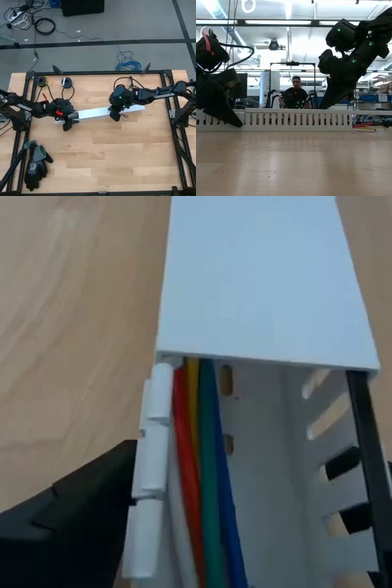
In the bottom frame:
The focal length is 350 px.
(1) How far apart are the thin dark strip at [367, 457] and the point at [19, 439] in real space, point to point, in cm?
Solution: 9.7 centimeters
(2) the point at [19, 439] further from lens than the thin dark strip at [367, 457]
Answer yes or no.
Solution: Yes
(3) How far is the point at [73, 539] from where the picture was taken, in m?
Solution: 0.065 meters
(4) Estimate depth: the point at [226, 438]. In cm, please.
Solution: 11.8 centimeters
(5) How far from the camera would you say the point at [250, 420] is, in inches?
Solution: 4.8 inches
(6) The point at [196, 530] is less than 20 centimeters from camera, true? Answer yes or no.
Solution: Yes
